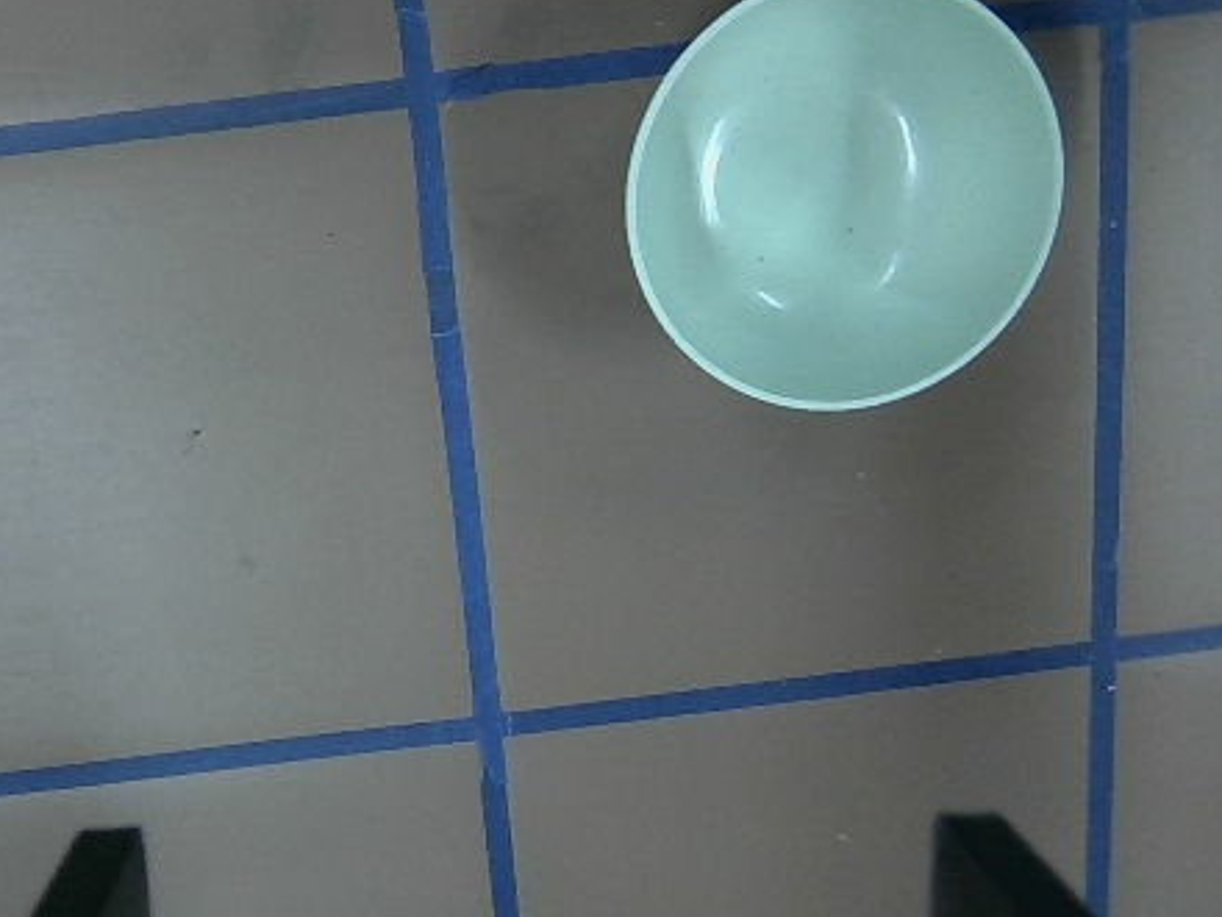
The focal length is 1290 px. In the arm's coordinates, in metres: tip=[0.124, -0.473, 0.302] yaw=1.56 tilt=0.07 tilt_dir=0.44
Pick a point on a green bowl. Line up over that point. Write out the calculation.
Green bowl: at (845, 184)
Going straight down, the gripper lands at: (443, 395)
Gap right in the picture ≈ 0.140 m
Gap up in the picture ≈ 0.072 m
Picture right, in the arm's axes = (cos(yaw), sin(yaw)) = (cos(1.56), sin(1.56)) = (0.011, 1.000)
Picture up, in the arm's axes = (-sin(yaw), cos(yaw)) = (-1.000, 0.011)
Move = gap right × picture right + gap up × picture up = 0.140 × (0.011, 1.000) + 0.072 × (-1.000, 0.011) = (-0.070, 0.141) m
Target = tip + move = (0.124, -0.473) + (-0.070, 0.141) = (0.054, -0.332) m
Length of the move = √((-0.070)² + 0.141²) = 0.157 m
Lined up already (within 0.02 m)? 0.157 ≥ 0.02, so no
